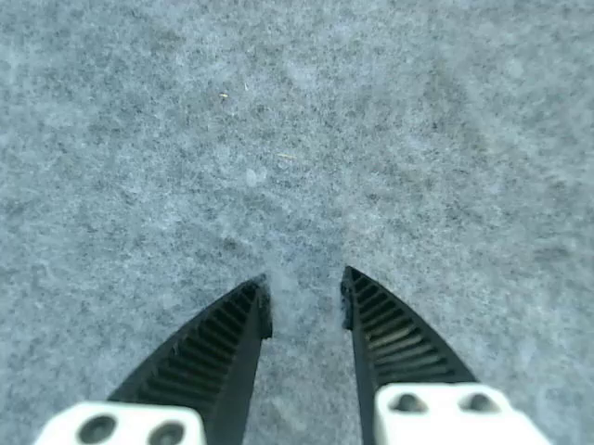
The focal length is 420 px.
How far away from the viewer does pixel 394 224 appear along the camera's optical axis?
0.130m

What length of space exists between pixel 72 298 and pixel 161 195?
0.142 ft

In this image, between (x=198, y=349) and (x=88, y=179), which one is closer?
(x=198, y=349)

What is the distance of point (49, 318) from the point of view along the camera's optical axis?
133 millimetres

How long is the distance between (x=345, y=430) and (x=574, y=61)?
0.134 metres

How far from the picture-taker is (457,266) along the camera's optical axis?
0.423 ft

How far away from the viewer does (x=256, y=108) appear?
0.134 m

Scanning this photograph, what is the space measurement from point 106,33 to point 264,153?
0.215ft

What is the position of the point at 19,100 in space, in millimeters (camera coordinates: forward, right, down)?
(137, -90, -40)

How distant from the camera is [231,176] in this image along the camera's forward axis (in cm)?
13.3

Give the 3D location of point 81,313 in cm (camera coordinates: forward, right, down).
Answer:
(13.3, -6.8, 2.9)

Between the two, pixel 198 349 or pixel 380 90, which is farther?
pixel 380 90

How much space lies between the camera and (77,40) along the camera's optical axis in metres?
0.138

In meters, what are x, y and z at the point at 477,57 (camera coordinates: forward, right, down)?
(0.132, 0.057, -0.051)

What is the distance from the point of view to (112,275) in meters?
0.133

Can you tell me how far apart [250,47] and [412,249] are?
0.082m

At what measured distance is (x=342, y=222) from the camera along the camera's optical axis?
0.429 ft

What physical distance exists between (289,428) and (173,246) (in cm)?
6.7

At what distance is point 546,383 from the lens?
12.6cm

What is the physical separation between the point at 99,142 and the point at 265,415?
101 mm
